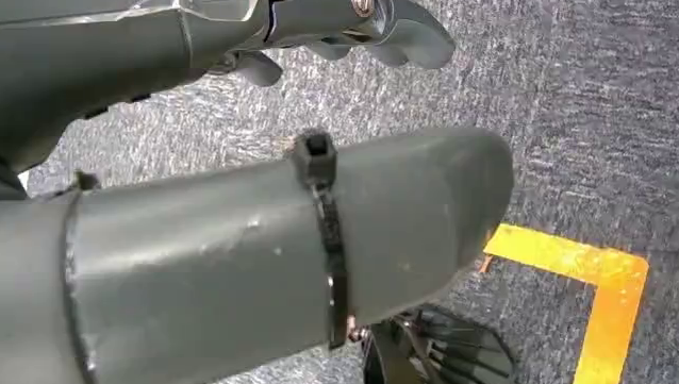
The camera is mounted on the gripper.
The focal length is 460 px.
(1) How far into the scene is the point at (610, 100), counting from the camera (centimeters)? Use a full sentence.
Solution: Looking through the camera, the point at (610, 100) is about 54.9 cm away.
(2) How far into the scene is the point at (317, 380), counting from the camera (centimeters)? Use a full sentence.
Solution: Looking through the camera, the point at (317, 380) is about 75.5 cm away.
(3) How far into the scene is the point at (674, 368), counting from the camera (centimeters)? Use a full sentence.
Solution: Looking through the camera, the point at (674, 368) is about 52.3 cm away.
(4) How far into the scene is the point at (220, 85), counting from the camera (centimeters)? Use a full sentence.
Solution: Looking through the camera, the point at (220, 85) is about 83.5 cm away.
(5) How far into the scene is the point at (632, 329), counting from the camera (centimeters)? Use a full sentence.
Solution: Looking through the camera, the point at (632, 329) is about 54.1 cm away.
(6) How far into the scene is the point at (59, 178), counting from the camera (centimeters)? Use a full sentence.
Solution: Looking through the camera, the point at (59, 178) is about 106.1 cm away.
